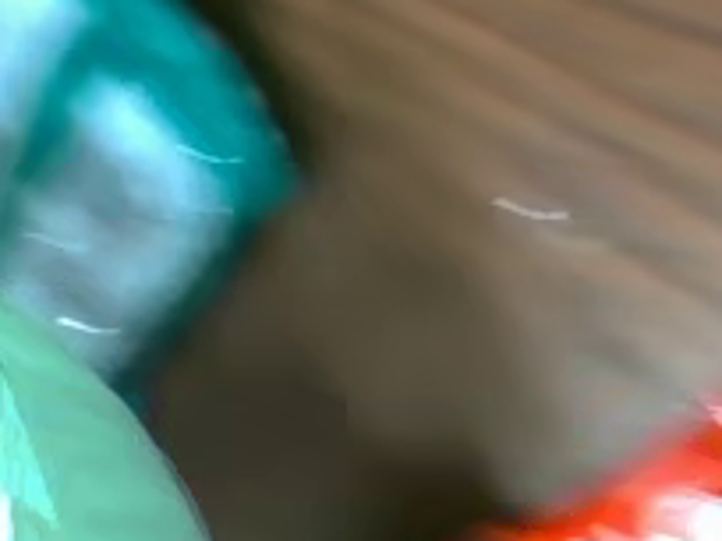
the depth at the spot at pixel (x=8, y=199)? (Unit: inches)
Looks like 13.3 in.

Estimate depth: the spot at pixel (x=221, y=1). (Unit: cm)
Maybe 31.7 cm.

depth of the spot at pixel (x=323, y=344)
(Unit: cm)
Looks like 30.4 cm.

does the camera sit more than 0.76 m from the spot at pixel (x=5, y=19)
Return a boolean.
false

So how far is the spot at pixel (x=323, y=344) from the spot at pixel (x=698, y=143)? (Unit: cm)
It comes to 11.1 cm.

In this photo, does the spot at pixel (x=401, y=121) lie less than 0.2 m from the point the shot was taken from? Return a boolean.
false

